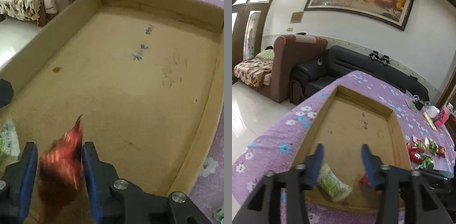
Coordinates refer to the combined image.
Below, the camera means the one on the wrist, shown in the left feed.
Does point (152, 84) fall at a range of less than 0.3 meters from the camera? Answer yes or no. Yes.
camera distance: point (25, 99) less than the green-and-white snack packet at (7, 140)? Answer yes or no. No.
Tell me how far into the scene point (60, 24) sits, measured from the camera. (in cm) 22.9 centimeters.
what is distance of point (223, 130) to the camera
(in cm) 15.8 centimeters.
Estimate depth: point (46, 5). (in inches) 51.7 inches.
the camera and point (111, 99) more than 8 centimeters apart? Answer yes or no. Yes.
